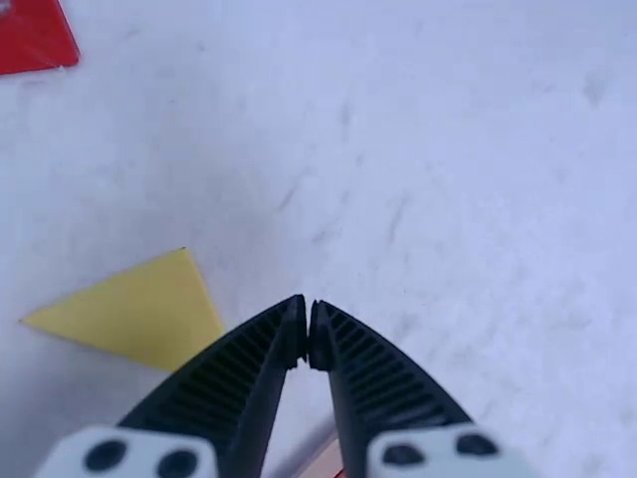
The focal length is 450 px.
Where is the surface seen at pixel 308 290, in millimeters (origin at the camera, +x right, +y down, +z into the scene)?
(-8, 23, 198)

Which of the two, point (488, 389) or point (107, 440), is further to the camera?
point (488, 389)

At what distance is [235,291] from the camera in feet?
0.635

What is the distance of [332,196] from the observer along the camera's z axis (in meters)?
0.210

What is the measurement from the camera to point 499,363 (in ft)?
0.660

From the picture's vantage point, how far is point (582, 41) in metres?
0.251

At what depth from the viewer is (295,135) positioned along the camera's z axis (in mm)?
216

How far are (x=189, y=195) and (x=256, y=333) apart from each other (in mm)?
106

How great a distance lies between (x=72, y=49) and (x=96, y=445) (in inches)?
7.87

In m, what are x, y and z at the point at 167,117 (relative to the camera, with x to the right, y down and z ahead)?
(-0.074, -0.057, 0.210)

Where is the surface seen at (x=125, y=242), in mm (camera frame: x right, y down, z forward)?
(-86, 1, 193)

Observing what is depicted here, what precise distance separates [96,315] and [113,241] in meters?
0.031

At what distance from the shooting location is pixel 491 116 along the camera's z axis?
0.232m

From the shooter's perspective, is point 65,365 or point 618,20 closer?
point 65,365

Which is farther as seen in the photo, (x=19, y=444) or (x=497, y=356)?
(x=497, y=356)

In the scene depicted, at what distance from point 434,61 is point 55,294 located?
21.0cm

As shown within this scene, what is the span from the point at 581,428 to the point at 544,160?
0.127 meters

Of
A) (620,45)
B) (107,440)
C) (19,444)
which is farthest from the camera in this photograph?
(620,45)

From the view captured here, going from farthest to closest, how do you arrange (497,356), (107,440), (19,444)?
(497,356) > (19,444) > (107,440)

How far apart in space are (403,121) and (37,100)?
171 mm

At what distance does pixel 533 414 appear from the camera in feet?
0.648

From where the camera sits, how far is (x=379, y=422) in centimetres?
8.3

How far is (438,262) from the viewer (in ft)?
0.686
